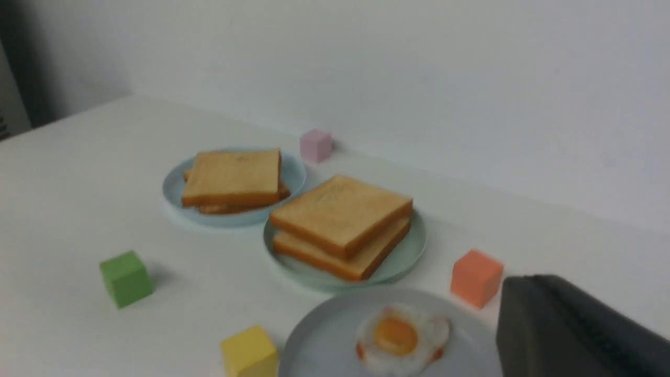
- Depth of pixel (265, 342) from the viewer (inches)?
- approx. 15.1 inches
- Say the depth of pixel (624, 289). I need it in inches.
- approx. 19.2 inches
- Which is the closer of the two, pixel (176, 150) or pixel (482, 354)?
- pixel (482, 354)
- Tell me the distance from the camera to pixel (28, 195). I need it in inches.
- approx. 25.7 inches
